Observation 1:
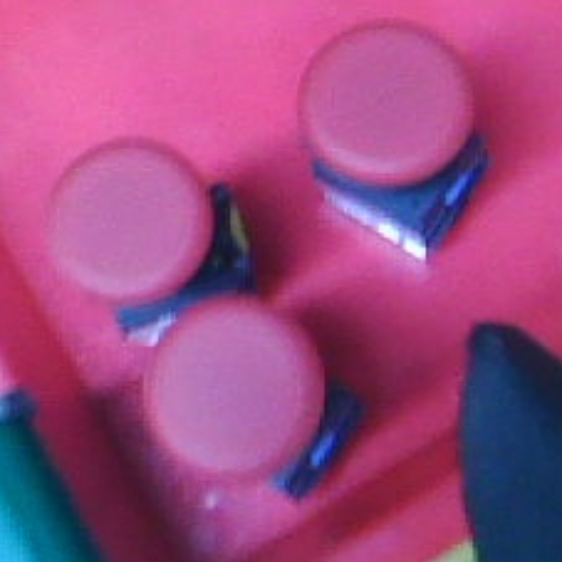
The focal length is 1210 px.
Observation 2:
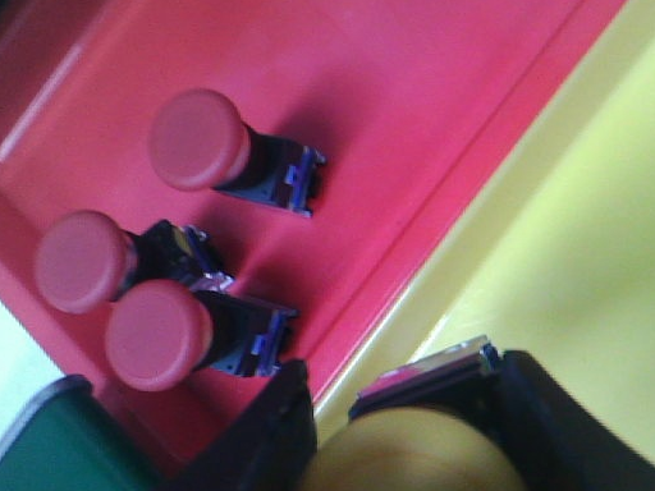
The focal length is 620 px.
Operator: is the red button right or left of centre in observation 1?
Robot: right
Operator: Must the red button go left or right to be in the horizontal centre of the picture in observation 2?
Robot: right
